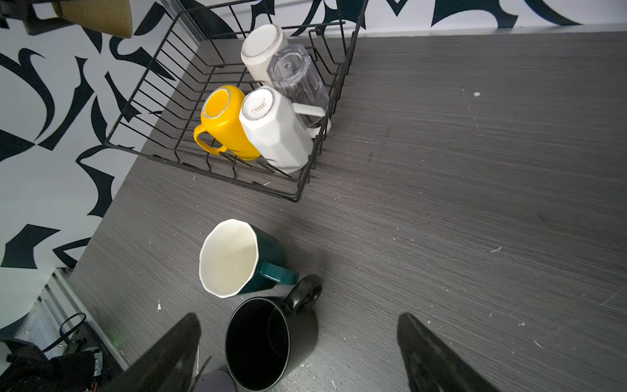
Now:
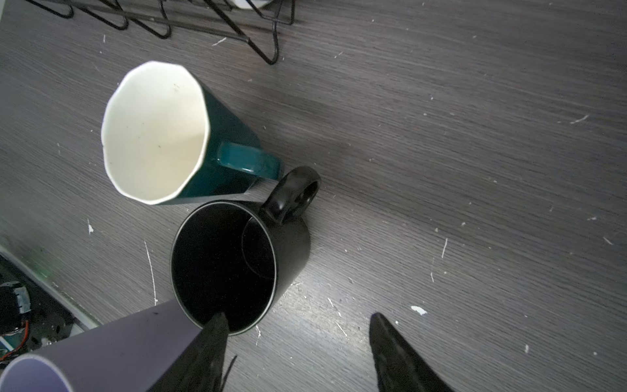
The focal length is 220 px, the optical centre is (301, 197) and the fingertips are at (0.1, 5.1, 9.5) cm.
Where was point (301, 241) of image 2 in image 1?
[311, 328]
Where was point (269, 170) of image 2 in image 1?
[288, 279]
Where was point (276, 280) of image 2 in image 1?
[289, 355]
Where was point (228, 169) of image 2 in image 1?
[265, 277]
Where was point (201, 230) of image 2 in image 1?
[244, 317]
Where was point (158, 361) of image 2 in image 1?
out of view
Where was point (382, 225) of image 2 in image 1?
[370, 319]
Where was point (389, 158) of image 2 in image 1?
[372, 268]
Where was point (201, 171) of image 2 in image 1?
[251, 279]
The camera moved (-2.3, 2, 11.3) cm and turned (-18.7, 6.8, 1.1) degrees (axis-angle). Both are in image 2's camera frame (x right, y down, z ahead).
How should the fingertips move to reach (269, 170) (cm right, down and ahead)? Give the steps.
In image 1: (288, 279)
Lens distortion: small, but non-square pixels can throw off triangulation
Estimated depth ≈ 14.2 cm
Right of the camera = (x - centre x) × depth / focal length = (269 - 301) × 14.2 / 220 = -2.1 cm
Down from the camera = (y - centre y) × depth / focal length = (170 - 197) × 14.2 / 220 = -1.7 cm
From the fingertips = (right, down, depth) - fingertips = (-2.1, -1.7, 14.2) - (0.1, 5.1, 9.5) = (-2.2, -6.8, 4.7) cm
Would the fingertips close on that exact spot? no
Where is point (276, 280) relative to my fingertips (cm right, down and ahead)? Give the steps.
In image 1: (289, 355)
Lens distortion: small, but non-square pixels can throw off triangulation
Estimated depth ≈ 13.4 cm
Right of the camera ≈ -1.6 cm
Down from the camera ≈ 4.7 cm
From the fingertips = (right, down, depth) - fingertips = (-1.6, 4.7, 13.4) - (0.1, 5.1, 9.5) = (-1.7, -0.4, 3.9) cm
Would the fingertips close on that exact spot? no
